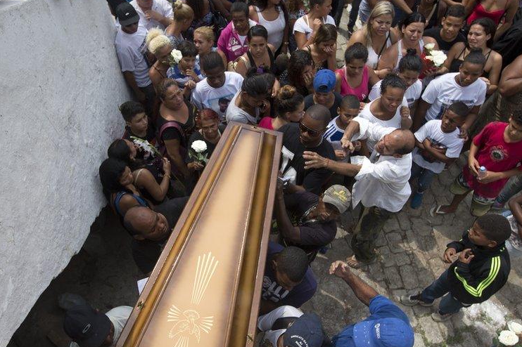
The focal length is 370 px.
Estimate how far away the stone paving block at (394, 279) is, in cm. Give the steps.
Edges: (392, 267), (392, 289)
Actual size: about 26.0 cm
Size in pixels = 289 - 267 = 22 px
Distance = focal length * actual size / size in pixels = 370 * 26.0 / 22 = 437.3 cm
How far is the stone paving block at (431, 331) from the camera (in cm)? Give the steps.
Edges: (415, 329), (448, 329)
Actual size: about 35.2 cm
Size in pixels = 448 - 415 = 33 px
Distance = focal length * actual size / size in pixels = 370 * 35.2 / 33 = 394.7 cm
